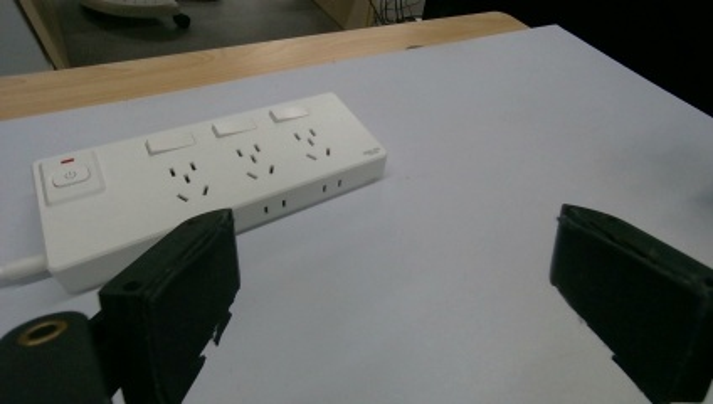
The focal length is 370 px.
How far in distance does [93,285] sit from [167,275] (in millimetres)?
179

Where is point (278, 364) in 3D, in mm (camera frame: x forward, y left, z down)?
(192, 41, 85)

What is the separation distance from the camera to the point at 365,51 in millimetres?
469

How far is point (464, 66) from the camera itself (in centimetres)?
43.4

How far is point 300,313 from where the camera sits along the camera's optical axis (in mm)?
211

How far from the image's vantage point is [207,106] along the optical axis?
0.32 meters

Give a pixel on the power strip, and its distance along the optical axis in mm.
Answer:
[209,177], 233 mm

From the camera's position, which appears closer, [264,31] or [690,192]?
[690,192]

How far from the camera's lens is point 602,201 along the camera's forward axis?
317 millimetres

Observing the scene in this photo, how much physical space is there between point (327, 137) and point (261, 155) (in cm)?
5.2

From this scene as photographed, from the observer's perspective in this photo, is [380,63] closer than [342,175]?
No

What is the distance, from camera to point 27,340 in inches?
2.23

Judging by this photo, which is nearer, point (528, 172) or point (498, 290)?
point (498, 290)

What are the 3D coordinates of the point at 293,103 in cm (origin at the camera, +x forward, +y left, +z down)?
(29.6, 5.2, -8.0)

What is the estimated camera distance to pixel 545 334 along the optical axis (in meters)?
0.23

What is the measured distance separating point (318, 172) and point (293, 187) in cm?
2.2

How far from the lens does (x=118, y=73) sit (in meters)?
0.36

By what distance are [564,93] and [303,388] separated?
0.43 meters
